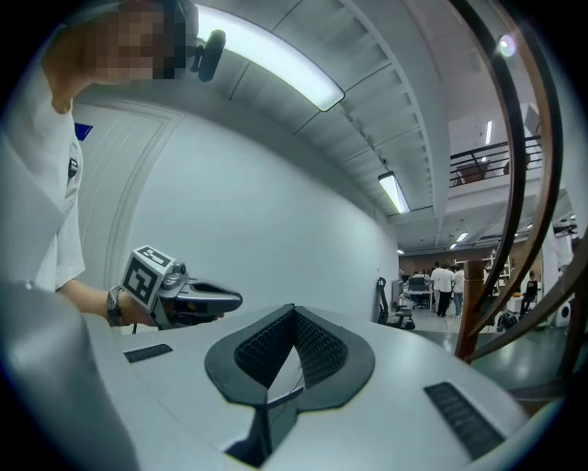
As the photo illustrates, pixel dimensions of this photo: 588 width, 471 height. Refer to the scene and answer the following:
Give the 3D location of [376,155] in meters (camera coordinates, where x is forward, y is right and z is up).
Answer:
(1.378, 0.968, 0.981)

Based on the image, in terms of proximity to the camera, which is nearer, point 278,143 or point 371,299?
point 278,143

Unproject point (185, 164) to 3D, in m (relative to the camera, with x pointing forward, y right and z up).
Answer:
(0.630, -0.648, 0.427)

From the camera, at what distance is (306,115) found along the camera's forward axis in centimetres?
104.2

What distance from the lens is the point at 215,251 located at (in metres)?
0.708

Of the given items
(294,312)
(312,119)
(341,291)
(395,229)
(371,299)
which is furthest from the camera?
(395,229)

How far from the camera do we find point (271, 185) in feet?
3.321

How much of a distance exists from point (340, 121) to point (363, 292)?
2.065 metres

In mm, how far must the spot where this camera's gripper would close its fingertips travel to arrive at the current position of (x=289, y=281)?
941

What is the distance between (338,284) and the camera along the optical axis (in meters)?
1.390

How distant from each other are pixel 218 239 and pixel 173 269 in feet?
1.950

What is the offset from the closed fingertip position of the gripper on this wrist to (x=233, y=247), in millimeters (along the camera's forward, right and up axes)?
(672, -358, -13)

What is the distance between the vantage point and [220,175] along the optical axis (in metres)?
0.768

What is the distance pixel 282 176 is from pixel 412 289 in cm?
623.5

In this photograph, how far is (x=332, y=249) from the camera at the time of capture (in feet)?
4.541

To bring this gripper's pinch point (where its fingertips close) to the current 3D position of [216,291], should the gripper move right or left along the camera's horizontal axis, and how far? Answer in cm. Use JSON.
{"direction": "left", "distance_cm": 14.1}

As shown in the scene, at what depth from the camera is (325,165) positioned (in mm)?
1555

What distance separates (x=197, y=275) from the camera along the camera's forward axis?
24.73 inches

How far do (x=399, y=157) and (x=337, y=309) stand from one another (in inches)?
76.89

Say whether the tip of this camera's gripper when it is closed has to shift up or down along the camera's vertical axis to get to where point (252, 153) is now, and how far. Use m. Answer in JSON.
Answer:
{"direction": "up", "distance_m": 0.690}

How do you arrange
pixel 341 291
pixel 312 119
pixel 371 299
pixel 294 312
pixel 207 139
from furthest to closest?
pixel 371 299 > pixel 341 291 > pixel 312 119 > pixel 207 139 > pixel 294 312

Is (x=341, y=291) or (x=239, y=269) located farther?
(x=341, y=291)

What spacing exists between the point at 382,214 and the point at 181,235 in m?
3.476

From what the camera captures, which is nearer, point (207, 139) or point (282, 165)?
point (207, 139)

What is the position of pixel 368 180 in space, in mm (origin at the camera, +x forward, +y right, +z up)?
(1916, 1141, 871)

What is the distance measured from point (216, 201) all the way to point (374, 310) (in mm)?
2630

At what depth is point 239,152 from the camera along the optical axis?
867mm
